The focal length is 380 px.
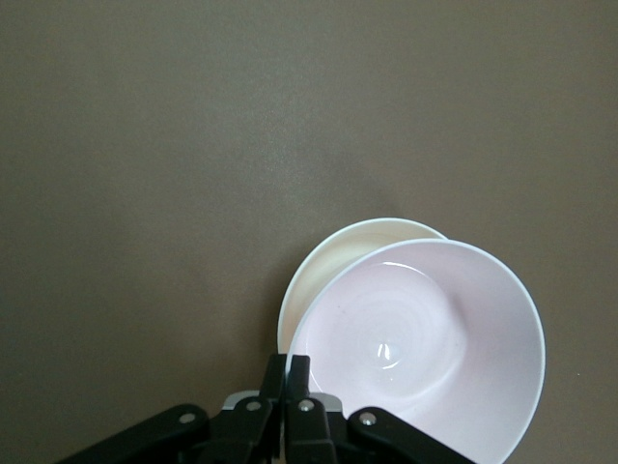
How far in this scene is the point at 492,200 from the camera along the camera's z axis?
26.1cm

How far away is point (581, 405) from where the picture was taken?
271 mm

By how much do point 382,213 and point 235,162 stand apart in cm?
9.8

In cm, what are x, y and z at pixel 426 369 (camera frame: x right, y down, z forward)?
(6.0, 7.0, 19.6)

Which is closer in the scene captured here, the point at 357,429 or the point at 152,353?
the point at 357,429

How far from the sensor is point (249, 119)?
0.742 ft

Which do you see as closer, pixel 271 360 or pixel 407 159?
pixel 271 360

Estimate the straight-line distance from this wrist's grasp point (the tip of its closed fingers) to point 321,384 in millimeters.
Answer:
31

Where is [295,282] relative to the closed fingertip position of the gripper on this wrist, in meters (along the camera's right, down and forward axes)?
(0.002, -0.037, 0.037)

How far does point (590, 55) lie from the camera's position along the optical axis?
0.283 m

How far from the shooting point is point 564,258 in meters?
0.272

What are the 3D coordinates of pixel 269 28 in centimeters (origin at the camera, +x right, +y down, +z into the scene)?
(-2.6, -12.9, 23.0)

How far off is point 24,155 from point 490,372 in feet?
0.865

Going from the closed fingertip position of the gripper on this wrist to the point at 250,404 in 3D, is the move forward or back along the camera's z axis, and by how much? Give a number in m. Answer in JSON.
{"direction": "back", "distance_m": 0.047}

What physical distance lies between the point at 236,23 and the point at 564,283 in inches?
11.29

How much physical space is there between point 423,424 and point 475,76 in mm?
227

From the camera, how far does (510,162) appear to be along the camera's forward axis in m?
0.265

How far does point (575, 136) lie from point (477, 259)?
0.634ft

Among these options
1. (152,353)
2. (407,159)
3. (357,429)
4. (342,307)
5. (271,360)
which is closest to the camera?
(357,429)

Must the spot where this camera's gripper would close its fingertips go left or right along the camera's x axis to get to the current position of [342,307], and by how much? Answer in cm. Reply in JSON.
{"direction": "right", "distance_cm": 2.6}

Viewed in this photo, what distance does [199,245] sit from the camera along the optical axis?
0.713ft

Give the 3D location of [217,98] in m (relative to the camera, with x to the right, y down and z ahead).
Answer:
(-0.056, -0.082, 0.222)

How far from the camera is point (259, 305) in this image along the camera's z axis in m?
0.224

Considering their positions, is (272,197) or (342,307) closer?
(342,307)

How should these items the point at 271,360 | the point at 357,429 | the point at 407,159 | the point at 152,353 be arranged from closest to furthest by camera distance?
the point at 357,429, the point at 271,360, the point at 152,353, the point at 407,159

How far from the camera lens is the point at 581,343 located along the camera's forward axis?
0.273 metres

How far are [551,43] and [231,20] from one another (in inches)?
9.19
